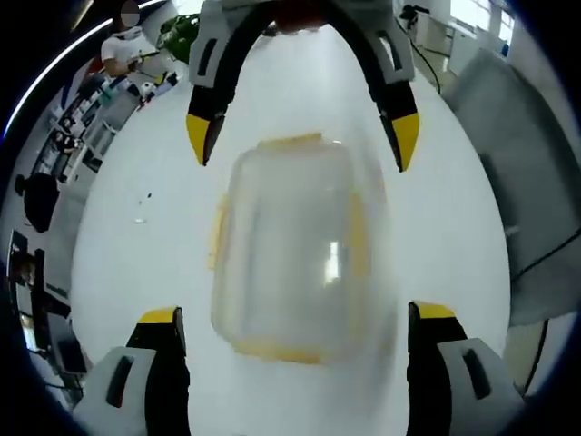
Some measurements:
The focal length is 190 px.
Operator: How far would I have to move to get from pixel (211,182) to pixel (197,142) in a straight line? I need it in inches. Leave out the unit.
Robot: 5.7
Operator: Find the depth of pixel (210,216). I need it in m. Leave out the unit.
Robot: 0.242
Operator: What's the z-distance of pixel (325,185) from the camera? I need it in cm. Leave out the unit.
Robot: 22.5
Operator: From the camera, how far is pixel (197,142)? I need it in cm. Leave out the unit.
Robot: 12.7
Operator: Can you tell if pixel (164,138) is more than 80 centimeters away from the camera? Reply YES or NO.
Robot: NO.
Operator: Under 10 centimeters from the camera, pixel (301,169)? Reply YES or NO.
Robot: NO.
